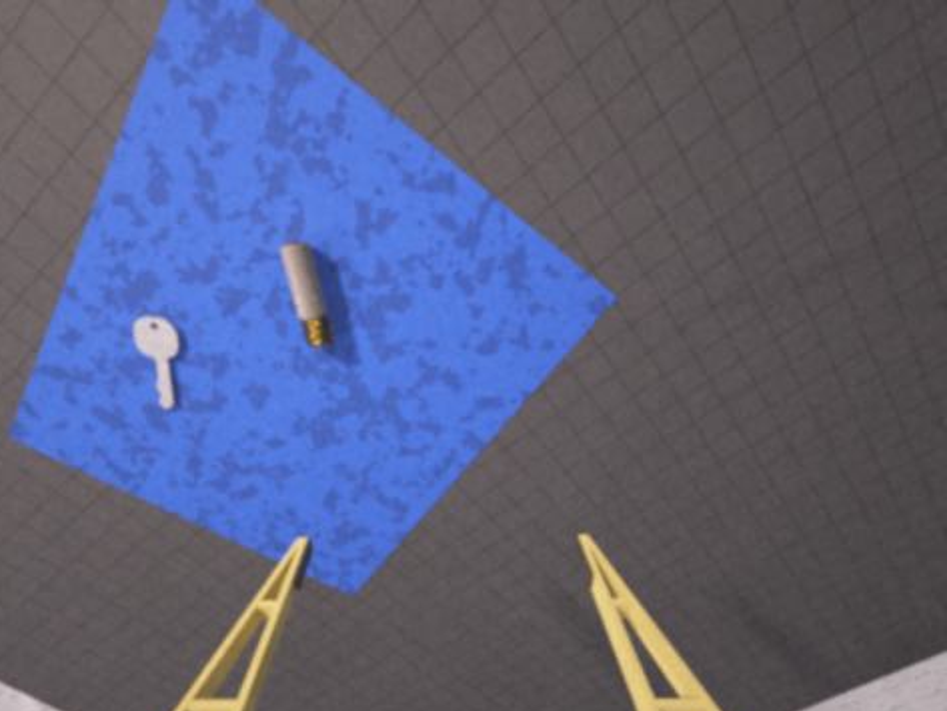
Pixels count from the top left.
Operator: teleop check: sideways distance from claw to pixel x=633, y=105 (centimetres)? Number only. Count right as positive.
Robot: 8.5
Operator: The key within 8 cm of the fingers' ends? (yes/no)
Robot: no
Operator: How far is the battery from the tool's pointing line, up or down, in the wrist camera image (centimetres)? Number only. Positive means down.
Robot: -7.2
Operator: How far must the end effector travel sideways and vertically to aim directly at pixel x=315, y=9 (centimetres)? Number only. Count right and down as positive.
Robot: [-5.2, -18.4]
